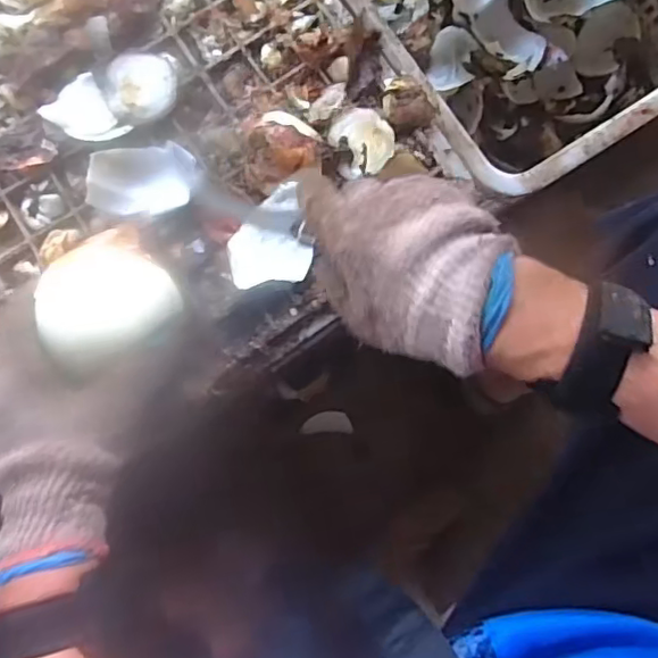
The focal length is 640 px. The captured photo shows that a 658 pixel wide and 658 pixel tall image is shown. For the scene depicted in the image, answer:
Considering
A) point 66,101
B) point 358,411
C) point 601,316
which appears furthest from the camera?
point 358,411

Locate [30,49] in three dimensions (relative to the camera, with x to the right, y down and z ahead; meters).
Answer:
(-0.229, -0.215, 0.448)

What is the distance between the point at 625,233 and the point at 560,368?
14.3 cm

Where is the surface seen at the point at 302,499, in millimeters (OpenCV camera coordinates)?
(-29, 167, 723)

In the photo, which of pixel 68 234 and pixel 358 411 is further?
pixel 358 411

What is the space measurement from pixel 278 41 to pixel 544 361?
1.055ft

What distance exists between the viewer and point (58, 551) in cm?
33.7

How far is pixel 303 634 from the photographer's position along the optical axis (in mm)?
508

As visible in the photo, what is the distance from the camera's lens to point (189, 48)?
1.539 ft

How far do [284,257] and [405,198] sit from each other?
14.2 cm

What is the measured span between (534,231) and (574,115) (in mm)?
148

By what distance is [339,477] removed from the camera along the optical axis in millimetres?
734

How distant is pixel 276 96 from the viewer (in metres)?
0.466

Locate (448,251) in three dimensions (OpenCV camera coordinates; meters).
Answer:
(0.059, -0.042, 0.321)

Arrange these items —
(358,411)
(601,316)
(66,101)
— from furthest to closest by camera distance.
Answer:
(358,411), (66,101), (601,316)

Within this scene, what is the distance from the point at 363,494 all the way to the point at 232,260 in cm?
37.6

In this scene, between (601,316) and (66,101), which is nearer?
(601,316)

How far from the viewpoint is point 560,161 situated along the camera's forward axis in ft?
1.611

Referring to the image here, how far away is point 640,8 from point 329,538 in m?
0.681

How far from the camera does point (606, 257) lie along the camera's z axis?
40.6 cm

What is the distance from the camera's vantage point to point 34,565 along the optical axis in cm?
33.3

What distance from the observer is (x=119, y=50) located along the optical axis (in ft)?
1.519
